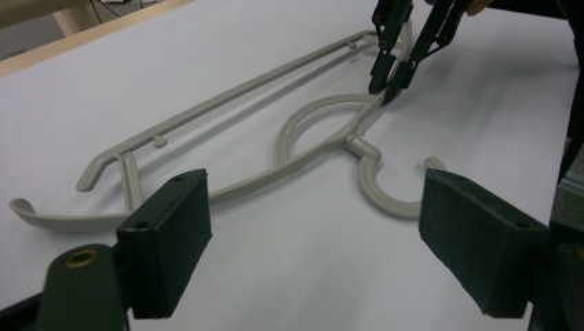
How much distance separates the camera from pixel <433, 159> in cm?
23.7 centimetres
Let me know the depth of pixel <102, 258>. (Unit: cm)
6.2 centimetres
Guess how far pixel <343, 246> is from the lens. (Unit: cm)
19.2 centimetres
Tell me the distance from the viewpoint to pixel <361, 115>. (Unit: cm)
26.9 centimetres
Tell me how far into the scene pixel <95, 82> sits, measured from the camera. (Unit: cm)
31.5 centimetres
